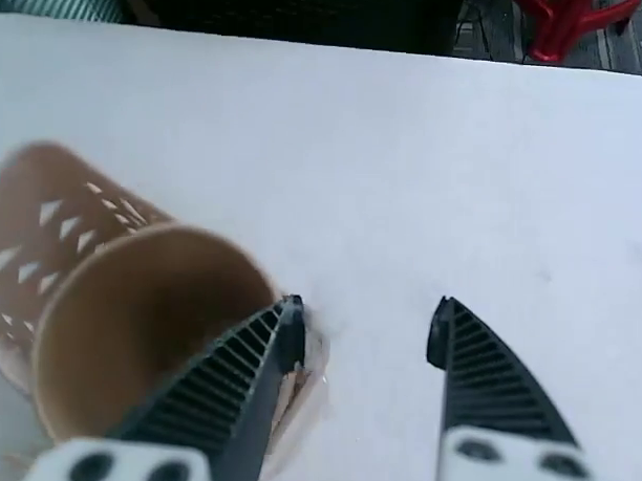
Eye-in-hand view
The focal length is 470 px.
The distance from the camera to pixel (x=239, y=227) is 13.9 inches.
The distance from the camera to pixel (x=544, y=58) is 49.8 inches.
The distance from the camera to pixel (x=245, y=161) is 14.8 inches.
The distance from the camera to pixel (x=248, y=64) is 16.2 inches.
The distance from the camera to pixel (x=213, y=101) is 15.5 inches.
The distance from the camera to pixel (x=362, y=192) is 14.5 inches.
